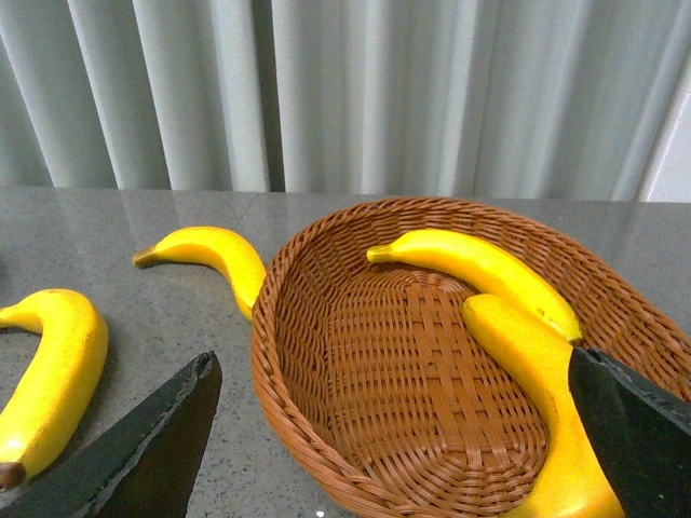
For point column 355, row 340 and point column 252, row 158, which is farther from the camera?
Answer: Point column 252, row 158.
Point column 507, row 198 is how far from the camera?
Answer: 0.661 meters.
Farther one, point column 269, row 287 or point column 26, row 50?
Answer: Point column 26, row 50.
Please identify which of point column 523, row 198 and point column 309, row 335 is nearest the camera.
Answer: Point column 309, row 335.
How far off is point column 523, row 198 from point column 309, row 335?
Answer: 0.473 meters.
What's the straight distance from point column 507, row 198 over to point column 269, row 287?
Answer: 0.484 meters.
